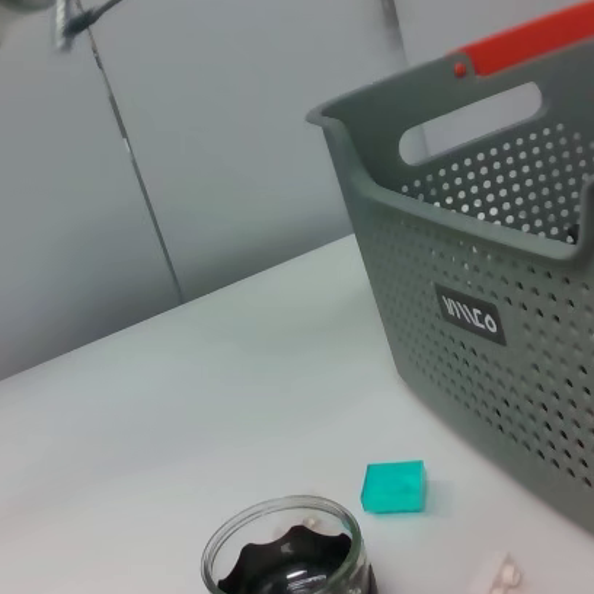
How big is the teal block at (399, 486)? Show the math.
True size ≈ 3.6 cm
Edge pixels: (362, 489), (426, 485)
Apparent size = √((426 − 362)² + (489 − 485)²) = 64 px
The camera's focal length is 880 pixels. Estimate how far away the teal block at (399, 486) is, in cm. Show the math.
Depth = focal length × true size ÷ apparent size = 880 × 3.6 ÷ 64 = 49.5 cm
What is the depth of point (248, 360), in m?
0.73
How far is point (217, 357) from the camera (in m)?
0.75
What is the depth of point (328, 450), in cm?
57.2
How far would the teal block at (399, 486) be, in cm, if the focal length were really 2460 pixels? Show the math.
Depth = focal length × true size ÷ apparent size = 2460 × 3.6 ÷ 64 = 138.4 cm
